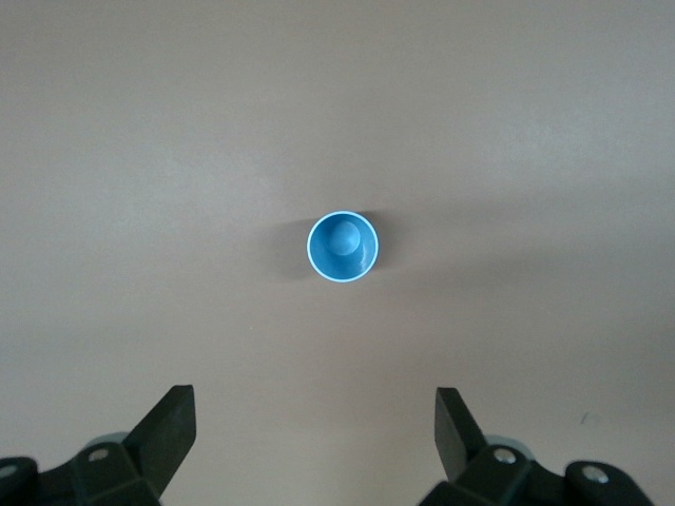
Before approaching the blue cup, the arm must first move 1 centimetre to the right and 5 centimetres up.
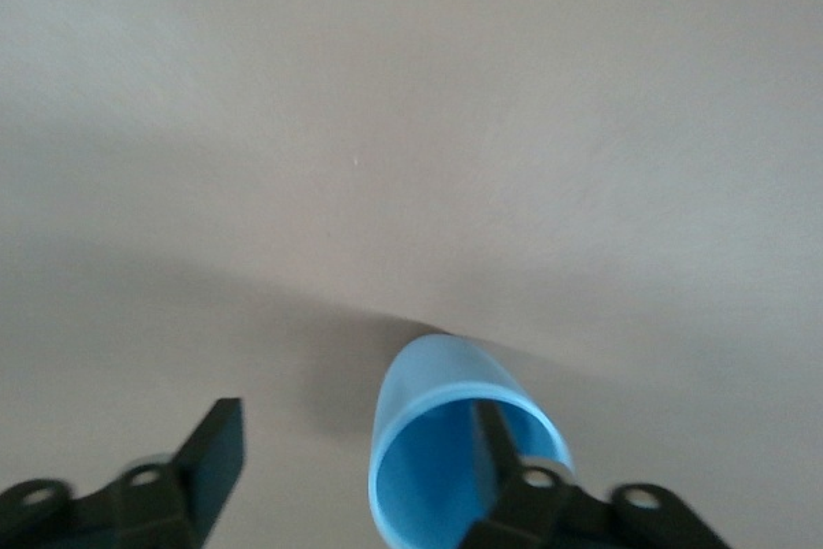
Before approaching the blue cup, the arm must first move 3 centimetres to the right and 5 centimetres down.
